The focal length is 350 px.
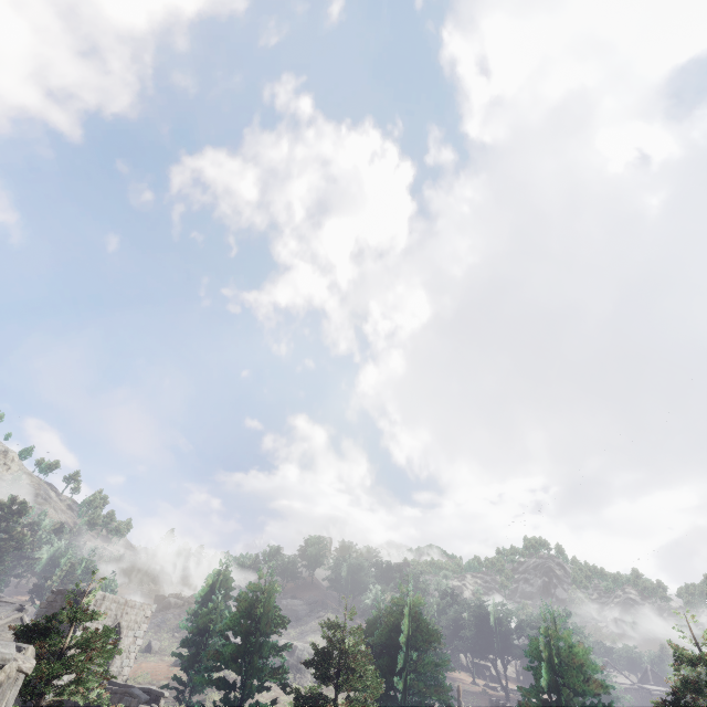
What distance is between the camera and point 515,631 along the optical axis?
58.7 m

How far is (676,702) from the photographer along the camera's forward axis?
14.2 m

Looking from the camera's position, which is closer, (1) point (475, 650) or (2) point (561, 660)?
(2) point (561, 660)

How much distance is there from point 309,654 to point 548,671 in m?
40.7

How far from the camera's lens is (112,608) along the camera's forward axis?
82.9 ft

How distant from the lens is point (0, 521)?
46.6m

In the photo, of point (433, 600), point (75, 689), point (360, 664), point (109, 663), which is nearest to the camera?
point (75, 689)

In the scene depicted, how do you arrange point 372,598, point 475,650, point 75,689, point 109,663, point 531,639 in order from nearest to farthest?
point 75,689
point 531,639
point 109,663
point 475,650
point 372,598

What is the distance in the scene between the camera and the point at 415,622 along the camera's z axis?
86.0 feet

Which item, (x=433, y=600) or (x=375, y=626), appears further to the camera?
(x=433, y=600)

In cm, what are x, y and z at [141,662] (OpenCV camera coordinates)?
(-2882, 4206, 4816)

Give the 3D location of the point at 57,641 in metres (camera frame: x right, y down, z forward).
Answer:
(-11.16, 10.87, 13.35)

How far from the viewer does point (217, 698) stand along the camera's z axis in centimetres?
3509

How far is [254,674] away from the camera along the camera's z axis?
840 inches

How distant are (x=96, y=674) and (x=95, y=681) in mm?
192

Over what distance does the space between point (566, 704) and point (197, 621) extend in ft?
87.4

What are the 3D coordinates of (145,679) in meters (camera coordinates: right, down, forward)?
(-23.60, 37.00, 40.06)

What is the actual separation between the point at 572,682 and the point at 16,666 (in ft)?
86.0

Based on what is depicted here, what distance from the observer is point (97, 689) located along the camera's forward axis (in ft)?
47.0

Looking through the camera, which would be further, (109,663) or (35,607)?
(35,607)

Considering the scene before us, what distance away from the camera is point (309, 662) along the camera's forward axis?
1888 centimetres

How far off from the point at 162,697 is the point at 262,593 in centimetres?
817

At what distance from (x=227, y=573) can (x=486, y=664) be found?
62.1 meters
